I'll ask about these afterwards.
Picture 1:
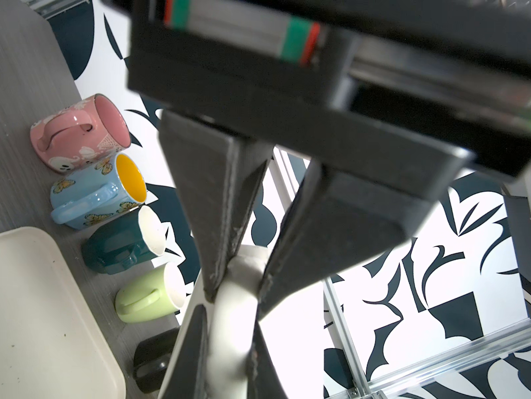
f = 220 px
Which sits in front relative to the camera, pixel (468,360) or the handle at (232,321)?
handle at (232,321)

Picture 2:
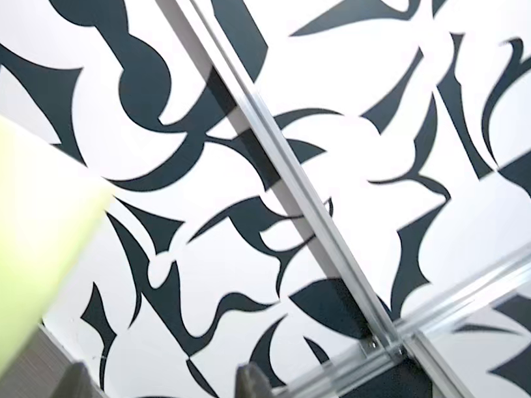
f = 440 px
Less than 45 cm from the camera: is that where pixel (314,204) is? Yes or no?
no

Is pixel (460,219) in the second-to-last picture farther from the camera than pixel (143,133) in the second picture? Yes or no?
yes

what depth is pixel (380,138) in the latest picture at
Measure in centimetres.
65.6

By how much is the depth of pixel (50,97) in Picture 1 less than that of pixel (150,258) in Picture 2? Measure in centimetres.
27.3

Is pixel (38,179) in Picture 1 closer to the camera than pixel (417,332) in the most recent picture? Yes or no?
yes

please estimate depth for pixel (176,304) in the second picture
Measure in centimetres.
69.0

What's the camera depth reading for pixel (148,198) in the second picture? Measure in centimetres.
60.7

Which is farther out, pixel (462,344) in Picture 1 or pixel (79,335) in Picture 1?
pixel (462,344) in Picture 1

